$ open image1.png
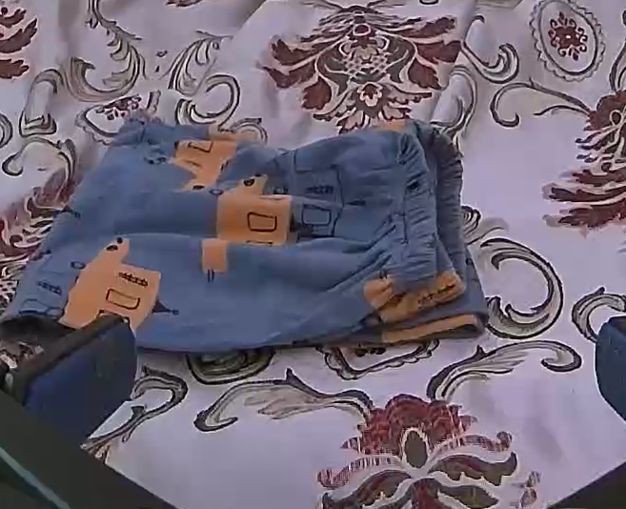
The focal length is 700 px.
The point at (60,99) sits five hundred thirty-four millimetres from the camera.
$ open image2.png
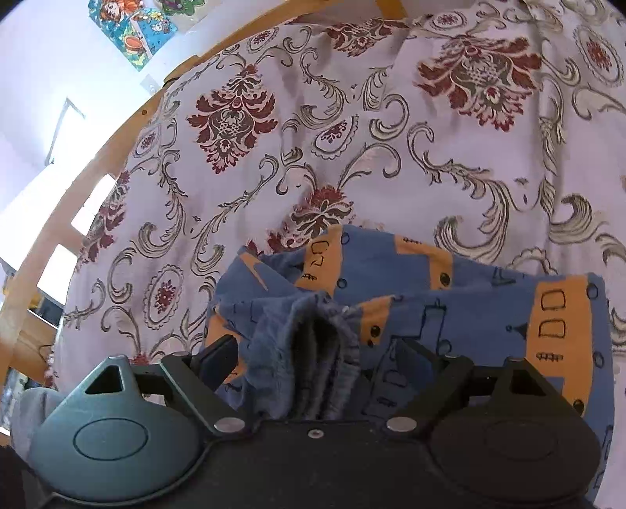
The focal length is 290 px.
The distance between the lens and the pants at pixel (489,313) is one hundred forty-six millimetres.
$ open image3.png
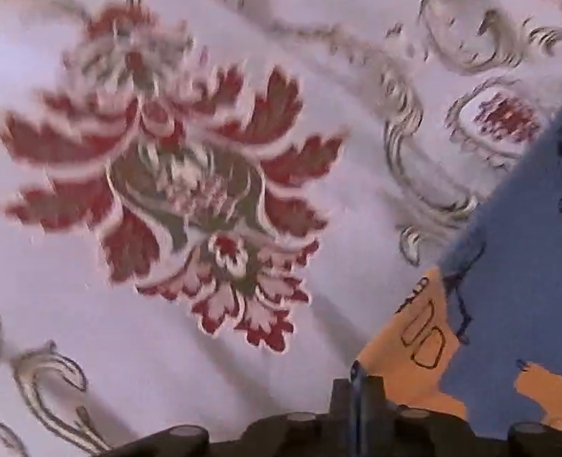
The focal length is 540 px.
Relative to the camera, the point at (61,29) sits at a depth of two hundred fifty-nine millimetres.
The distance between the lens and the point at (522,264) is two hundred fourteen millimetres.
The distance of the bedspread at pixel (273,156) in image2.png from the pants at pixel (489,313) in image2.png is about three hundred twenty-three millimetres.
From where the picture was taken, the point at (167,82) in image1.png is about five hundred eighty-five millimetres away.
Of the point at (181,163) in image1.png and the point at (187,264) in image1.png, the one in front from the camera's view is the point at (187,264) in image1.png.
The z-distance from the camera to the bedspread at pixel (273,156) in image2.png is three hundred sixty-eight millimetres.
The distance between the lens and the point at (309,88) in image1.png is five hundred twenty-eight millimetres.
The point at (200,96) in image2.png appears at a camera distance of four hundred five millimetres.
